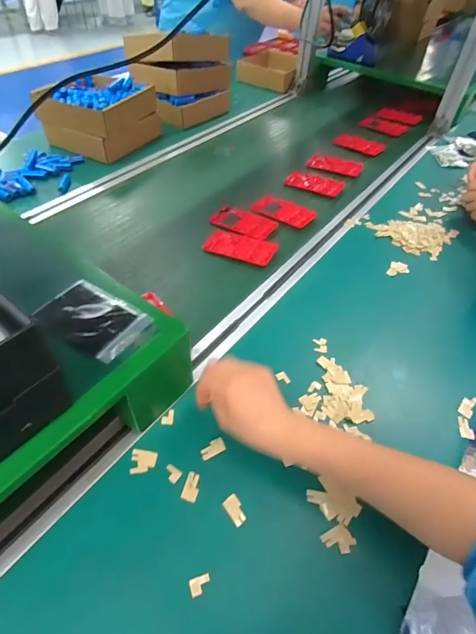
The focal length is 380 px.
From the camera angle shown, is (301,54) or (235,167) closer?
(235,167)

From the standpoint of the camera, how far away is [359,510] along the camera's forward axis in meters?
0.394

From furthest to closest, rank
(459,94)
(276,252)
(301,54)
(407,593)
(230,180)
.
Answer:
(301,54)
(459,94)
(230,180)
(276,252)
(407,593)

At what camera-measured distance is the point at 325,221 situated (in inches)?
28.56

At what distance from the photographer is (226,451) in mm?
431

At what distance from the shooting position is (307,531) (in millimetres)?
388

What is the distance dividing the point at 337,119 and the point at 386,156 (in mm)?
226

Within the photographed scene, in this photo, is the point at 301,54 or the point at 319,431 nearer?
the point at 319,431

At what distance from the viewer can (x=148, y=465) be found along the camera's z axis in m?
0.413

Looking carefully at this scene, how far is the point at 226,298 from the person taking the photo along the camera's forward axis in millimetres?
606

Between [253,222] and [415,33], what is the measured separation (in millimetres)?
1187

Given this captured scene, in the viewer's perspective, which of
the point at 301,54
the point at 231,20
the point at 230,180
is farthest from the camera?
the point at 231,20

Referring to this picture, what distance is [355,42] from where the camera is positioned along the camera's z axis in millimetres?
1122

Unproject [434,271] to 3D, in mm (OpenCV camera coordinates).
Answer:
(339, -78, 656)

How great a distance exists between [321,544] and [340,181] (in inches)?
27.91

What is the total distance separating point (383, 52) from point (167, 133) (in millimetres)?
1032

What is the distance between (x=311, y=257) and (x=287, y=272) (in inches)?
2.53

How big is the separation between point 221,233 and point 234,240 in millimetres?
32

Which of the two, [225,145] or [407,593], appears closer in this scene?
[407,593]

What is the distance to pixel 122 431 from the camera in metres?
0.435

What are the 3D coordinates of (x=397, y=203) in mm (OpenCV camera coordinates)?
(332, -237, 793)

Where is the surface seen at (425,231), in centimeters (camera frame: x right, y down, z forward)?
(35.3, -16.0, 71.6)

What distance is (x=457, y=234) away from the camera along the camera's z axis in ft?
2.352
